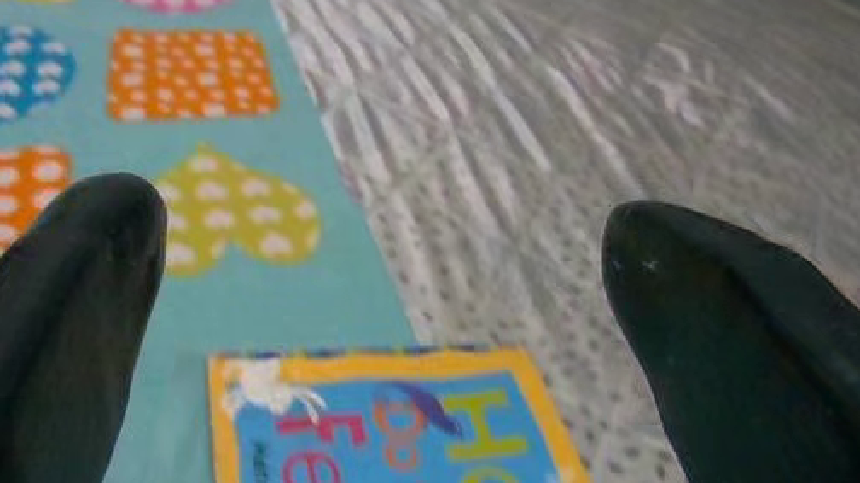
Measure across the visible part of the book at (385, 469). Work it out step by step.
Physical size ≈ 18.3 cm
Opposite edges: (215, 469), (584, 469)
Size in pixels = 584 - 215 = 369 px
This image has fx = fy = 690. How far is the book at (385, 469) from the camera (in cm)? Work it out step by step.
Depth = focal length × physical size / size in pixels = 690 × 18.3 / 369 = 34.2 cm
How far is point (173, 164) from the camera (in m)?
0.48
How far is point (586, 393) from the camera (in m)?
0.40
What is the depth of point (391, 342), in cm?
39.5
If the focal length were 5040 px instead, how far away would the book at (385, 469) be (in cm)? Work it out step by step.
Depth = focal length × physical size / size in pixels = 5040 × 18.3 / 369 = 250.0 cm
